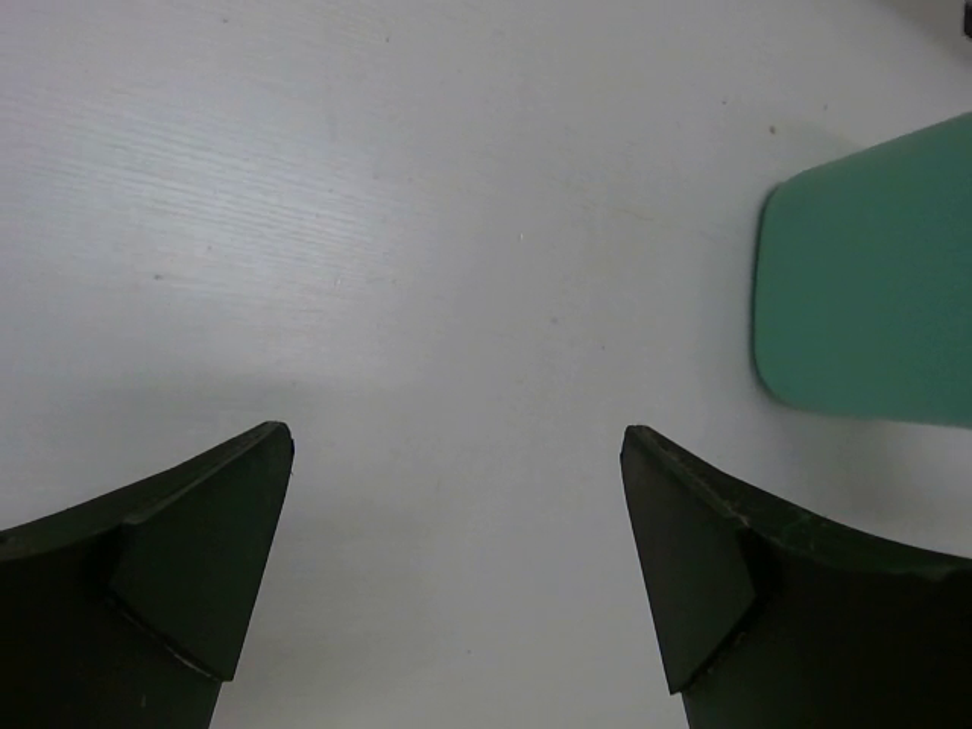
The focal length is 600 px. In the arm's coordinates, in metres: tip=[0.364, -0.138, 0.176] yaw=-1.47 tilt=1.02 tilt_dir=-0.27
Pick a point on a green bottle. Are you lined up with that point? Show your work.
Green bottle: pixel (861, 299)
Going straight down, the gripper lands at: (298, 412)
Gap right in the image ≈ 0.314 m
Gap up in the image ≈ 0.068 m
Image right, in the arm's axes = (cos(yaw), sin(yaw)) = (cos(-1.47), sin(-1.47)) = (0.101, -0.995)
Image up, in the arm's axes = (-sin(yaw), cos(yaw)) = (0.995, 0.101)
Move = gap right × image right + gap up × image up = 0.314 × (0.101, -0.995) + 0.068 × (0.995, 0.101) = (0.099, -0.306) m
Goal = tip + move = (0.364, -0.138) + (0.099, -0.306) = (0.463, -0.444) m
Length of the move = √(0.099² + (-0.306)²) = 0.322 m
Lined up (within 0.02 m)? 0.322 ≥ 0.02, so no
